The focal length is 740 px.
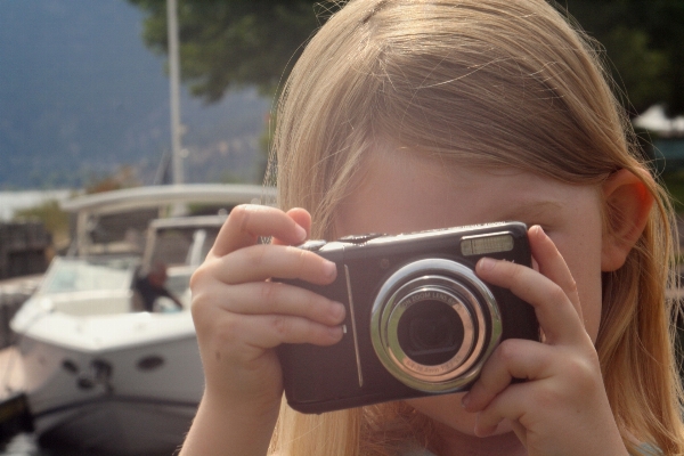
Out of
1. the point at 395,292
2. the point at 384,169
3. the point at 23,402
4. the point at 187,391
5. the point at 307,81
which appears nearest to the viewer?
the point at 395,292

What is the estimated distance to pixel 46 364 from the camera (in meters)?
5.04

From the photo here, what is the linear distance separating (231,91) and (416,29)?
46.4 feet

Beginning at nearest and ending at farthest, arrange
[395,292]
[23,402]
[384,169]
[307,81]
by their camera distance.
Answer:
1. [395,292]
2. [384,169]
3. [307,81]
4. [23,402]

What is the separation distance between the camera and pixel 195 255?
18.9 ft

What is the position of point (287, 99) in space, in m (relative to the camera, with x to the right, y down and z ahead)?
(-0.10, -0.25, 1.44)

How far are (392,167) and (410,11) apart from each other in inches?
13.0

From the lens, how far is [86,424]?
516 cm

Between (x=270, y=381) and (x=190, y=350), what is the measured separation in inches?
158

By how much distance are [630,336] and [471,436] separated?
1.24 ft

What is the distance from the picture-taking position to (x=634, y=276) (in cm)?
136

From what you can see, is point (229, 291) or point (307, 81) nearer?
point (229, 291)

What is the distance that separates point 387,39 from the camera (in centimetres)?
123

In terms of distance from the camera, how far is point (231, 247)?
106 centimetres

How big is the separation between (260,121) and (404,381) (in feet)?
72.1

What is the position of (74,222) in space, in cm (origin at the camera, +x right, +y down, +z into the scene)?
(-201, -4, 560)

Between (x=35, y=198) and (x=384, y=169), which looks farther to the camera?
(x=35, y=198)

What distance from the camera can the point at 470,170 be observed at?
1068 millimetres

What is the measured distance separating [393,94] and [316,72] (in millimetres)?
226

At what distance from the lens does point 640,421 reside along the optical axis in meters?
1.31

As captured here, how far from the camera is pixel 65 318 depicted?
4.99m

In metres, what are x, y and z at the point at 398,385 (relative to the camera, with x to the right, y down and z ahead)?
(0.07, 0.20, 0.95)

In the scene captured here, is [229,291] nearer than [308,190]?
Yes
